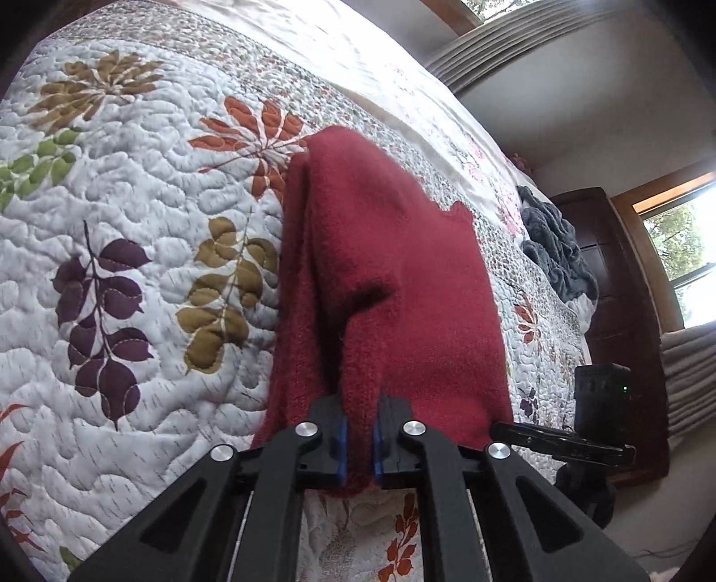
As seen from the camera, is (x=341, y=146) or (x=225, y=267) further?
(x=341, y=146)

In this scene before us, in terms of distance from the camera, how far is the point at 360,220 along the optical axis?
0.150 metres

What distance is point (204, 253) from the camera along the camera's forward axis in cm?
13.8

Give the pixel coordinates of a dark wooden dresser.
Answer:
[627,291]

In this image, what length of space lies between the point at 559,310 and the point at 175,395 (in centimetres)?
108.6

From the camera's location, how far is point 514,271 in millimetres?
550

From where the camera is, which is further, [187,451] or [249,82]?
[249,82]

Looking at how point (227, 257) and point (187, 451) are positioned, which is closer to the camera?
point (187, 451)

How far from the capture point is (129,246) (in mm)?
105

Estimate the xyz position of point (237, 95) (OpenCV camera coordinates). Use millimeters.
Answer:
(-117, -204, 191)

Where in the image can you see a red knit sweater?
(403, 269)

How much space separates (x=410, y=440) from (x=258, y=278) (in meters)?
0.126

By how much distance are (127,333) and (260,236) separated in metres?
0.104

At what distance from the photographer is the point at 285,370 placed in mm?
148

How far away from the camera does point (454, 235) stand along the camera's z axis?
0.274 metres

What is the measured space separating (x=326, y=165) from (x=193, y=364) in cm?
13.6

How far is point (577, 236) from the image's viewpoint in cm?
124.1

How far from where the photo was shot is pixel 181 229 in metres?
0.132

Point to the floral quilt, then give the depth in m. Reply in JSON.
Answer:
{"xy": [134, 224], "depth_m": 0.109}

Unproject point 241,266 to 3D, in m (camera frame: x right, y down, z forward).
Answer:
(-0.068, -0.023, 0.151)

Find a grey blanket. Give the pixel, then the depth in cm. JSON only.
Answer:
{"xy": [555, 246], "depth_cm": 87.1}
